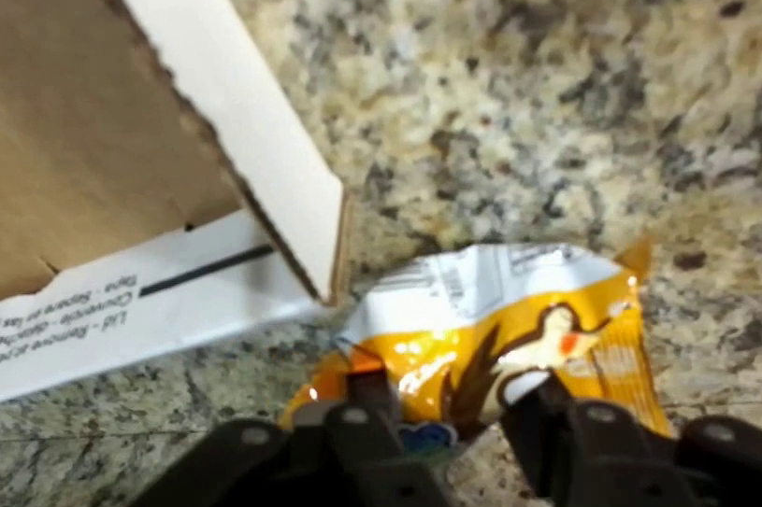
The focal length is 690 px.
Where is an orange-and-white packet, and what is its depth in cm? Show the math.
Location: (478, 341)
Opposite edges: (470, 247), (475, 433)
Size in the image = √((475 − 470)² + (433 − 247)²) = 186 px
Real size ≈ 4.2 cm
Depth = focal length × real size / size in the image = 690 × 4.2 / 186 = 15.6 cm
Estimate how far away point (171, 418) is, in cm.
22.9
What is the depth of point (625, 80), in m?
0.128
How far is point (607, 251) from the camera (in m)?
0.157
